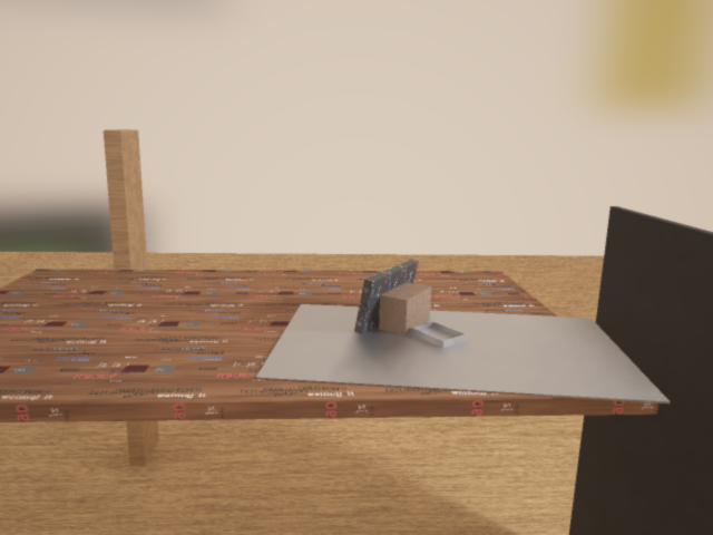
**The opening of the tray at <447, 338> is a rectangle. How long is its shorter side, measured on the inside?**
Around 5.0 centimeters

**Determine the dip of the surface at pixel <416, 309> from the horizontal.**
Around 90 degrees

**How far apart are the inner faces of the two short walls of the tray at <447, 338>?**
Around 7.2 centimeters

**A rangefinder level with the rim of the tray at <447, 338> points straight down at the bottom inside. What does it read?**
Around 0.9 centimeters

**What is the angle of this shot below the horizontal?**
Around 14 degrees

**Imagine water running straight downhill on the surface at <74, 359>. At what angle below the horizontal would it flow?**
Around 0 degrees

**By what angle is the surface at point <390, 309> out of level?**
Around 90 degrees

